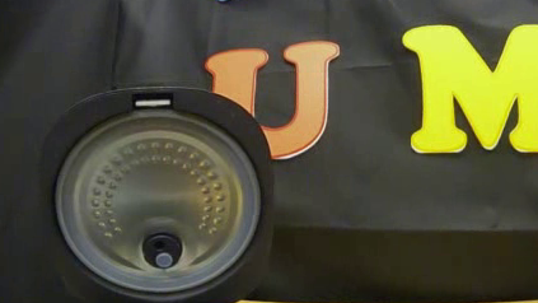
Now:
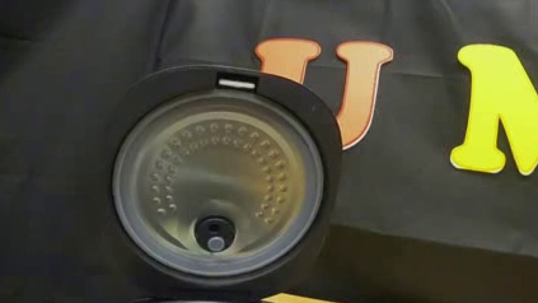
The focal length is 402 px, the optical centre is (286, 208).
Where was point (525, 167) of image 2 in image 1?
[489, 141]
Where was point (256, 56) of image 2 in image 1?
[206, 72]
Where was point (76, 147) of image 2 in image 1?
[48, 182]
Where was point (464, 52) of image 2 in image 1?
[409, 37]
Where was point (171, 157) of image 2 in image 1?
[106, 182]
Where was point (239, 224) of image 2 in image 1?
[185, 238]
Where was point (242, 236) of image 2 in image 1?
[189, 249]
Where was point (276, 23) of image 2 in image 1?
[222, 36]
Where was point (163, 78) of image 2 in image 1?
[83, 108]
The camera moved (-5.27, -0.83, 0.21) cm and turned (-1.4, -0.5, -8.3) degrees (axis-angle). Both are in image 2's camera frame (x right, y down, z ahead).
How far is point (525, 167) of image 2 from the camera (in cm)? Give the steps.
In image 1: (489, 141)
Lens distortion: too large to triangulate
Depth by eye ≈ 67.4 cm
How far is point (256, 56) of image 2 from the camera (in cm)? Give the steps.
In image 1: (206, 72)
Lens distortion: too large to triangulate
Depth by eye ≈ 88.7 cm
